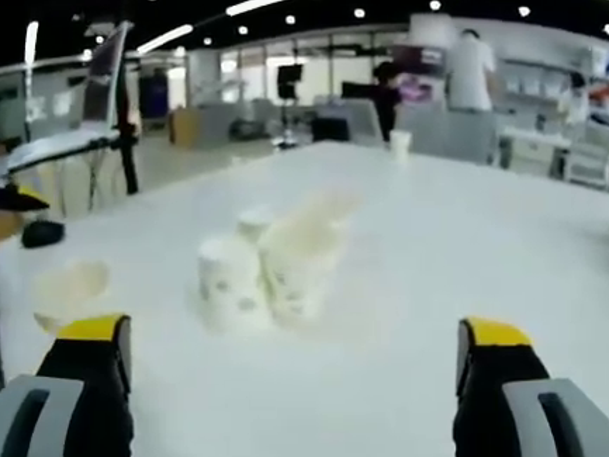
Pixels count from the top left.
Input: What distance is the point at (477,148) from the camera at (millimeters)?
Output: Around 1109 millimeters
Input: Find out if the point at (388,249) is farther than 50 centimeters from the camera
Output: No
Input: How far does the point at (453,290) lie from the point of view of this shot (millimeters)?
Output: Around 320 millimeters
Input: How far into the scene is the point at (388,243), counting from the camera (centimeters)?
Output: Around 42.8 centimeters
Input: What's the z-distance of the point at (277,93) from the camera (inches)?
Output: Around 178.3 inches
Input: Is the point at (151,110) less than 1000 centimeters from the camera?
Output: Yes
